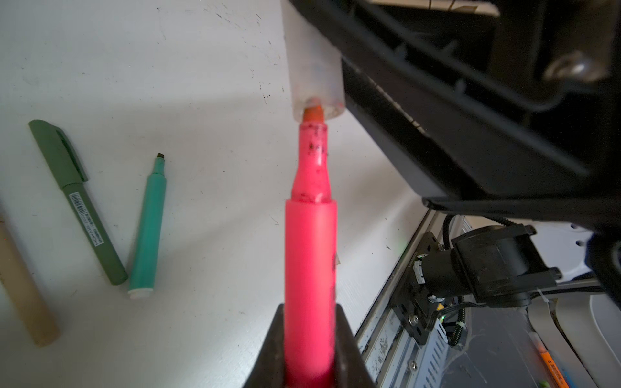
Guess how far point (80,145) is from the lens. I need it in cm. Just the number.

18

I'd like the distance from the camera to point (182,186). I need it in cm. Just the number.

21

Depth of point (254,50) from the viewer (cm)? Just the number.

37

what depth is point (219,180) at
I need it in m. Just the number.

0.24

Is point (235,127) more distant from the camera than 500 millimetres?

No

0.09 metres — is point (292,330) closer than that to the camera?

Yes

